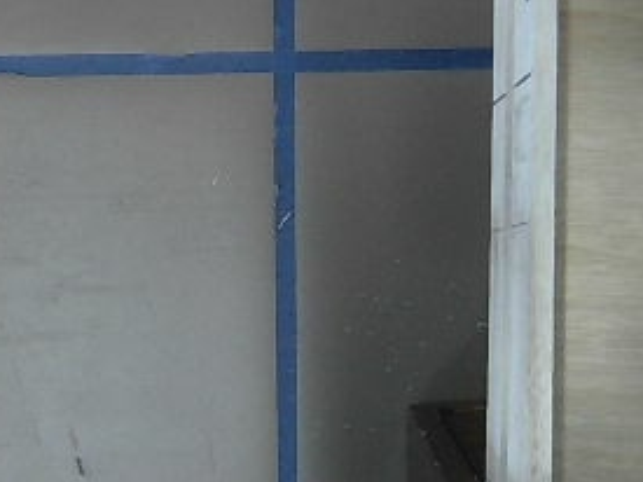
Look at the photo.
deeper object, the spot at [183, 417] vs the spot at [515, 59]: the spot at [183, 417]
the spot at [66, 190] depth (from camera): 507 millimeters
the spot at [146, 57] distance from viewpoint: 503 millimeters
distance from the spot at [515, 59] to the spot at [199, 284]: 198 millimeters
the spot at [199, 284] distance from viewpoint: 515 millimeters
the spot at [534, 50] range from camera: 365 millimeters
3D dist the spot at [183, 417] to the spot at [588, 473]: 203 millimeters
